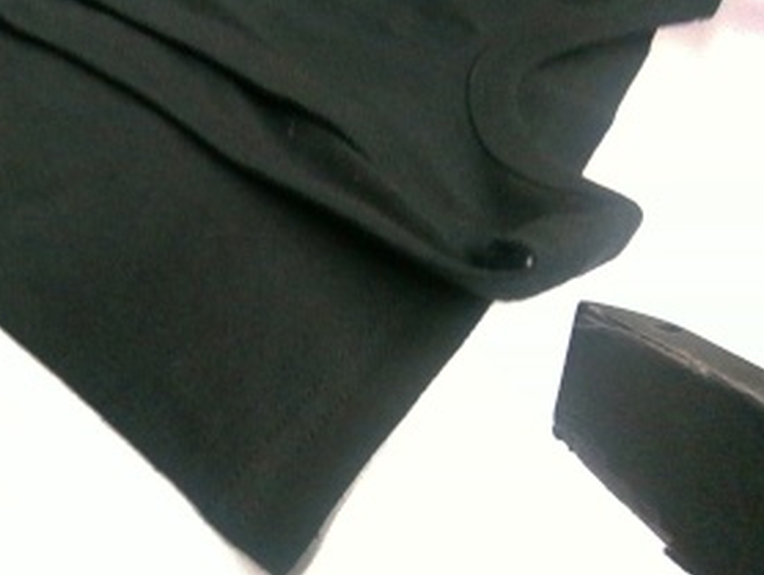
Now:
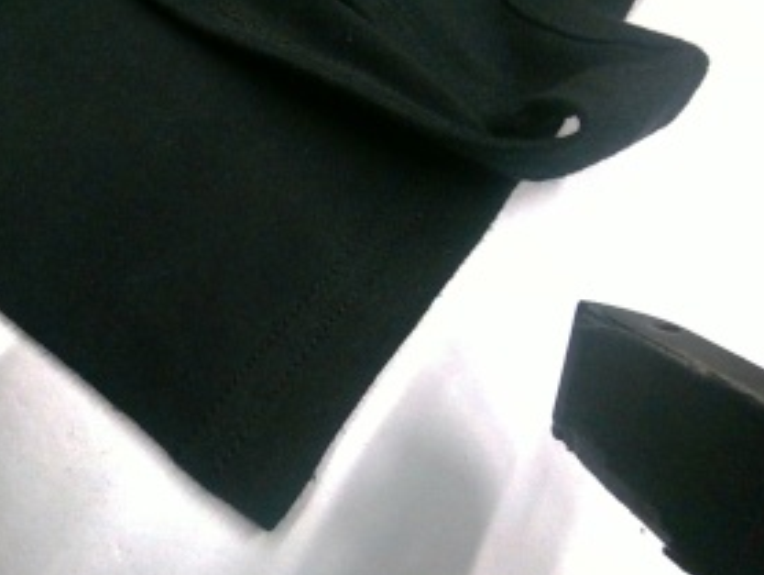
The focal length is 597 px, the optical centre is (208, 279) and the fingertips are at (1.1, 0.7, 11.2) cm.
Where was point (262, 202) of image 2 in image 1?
[281, 306]
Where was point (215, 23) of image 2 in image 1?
[249, 159]
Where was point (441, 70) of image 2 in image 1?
[430, 207]
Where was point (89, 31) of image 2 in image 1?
[147, 160]
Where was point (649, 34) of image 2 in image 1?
[596, 187]
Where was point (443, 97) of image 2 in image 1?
[431, 230]
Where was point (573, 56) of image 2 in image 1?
[535, 202]
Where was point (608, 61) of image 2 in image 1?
[561, 210]
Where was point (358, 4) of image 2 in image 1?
[364, 149]
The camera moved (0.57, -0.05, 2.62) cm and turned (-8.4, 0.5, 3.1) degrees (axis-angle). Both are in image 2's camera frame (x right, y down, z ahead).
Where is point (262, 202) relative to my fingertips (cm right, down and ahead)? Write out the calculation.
Match in image 1: (281, 306)
Lens distortion: small
With the camera's turn undone = (281, 306) rotated by (8.4, -0.5, -3.1) degrees = (275, 214)
Parallax in x = 275 - 262 = 13 px
Pixels from centre = 275 - 208 = 67 px
Depth = (focal length * move right - pixels from centre * move ahead) / parallax = (597 * 0.57 - 67 * 2.62) / 13 = (340.29 - 175.54) / 13 = 164.75 / 13 = 12.7 cm
Right of the camera = (x - centre x) * depth / focal length = (262 - 208) * 12.7 / 597 = 1.1 cm
Down from the camera = (y - centre y) * depth / focal length = (202 - 279) * 12.7 / 597 = -1.6 cm
Offset = (right, down, depth) - fingertips = (1.1, -1.6, 12.7) - (1.1, 0.7, 11.2) = (0.0, -2.3, 1.5) cm
Between the fingers? no
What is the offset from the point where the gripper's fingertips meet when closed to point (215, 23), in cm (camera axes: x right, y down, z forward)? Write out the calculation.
Match in image 1: (249, 159)
Lens distortion: small
With the camera's turn undone = (249, 159) rotated by (8.4, -0.5, -3.1) degrees = (236, 63)
Parallax in y = 63 - 23 = 40 px
Pixels from centre = 63 - 279 = -216 px
Depth = (focal length * move down - pixels from centre * move ahead) / parallax = (597 * (-0.05) - (-216) * 2.62) / 40 = (-29.85 - (-565.92)) / 40 = 536.07 / 40 = 13.4 cm
Right of the camera = (x - centre x) * depth / focal length = (215 - 208) * 13.4 / 597 = 0.2 cm
Down from the camera = (y - centre y) * depth / focal length = (23 - 279) * 13.4 / 597 = -5.7 cm
Offset = (right, down, depth) - fingertips = (0.2, -5.7, 13.4) - (1.1, 0.7, 11.2) = (-0.9, -6.4, 2.2) cm
Between the fingers? no
